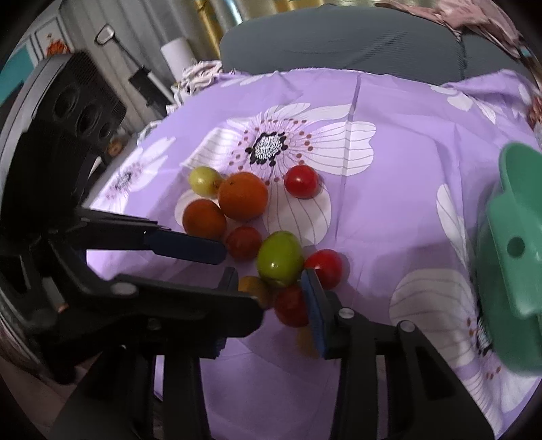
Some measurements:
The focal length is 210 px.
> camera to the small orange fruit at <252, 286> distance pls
Around 13.6 centimetres
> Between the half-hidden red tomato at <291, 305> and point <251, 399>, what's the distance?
Around 6.5 centimetres
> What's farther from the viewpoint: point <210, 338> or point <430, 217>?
Point <430, 217>
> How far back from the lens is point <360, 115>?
Around 22.1 centimetres
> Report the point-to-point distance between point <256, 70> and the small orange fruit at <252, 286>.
Around 66.9 centimetres
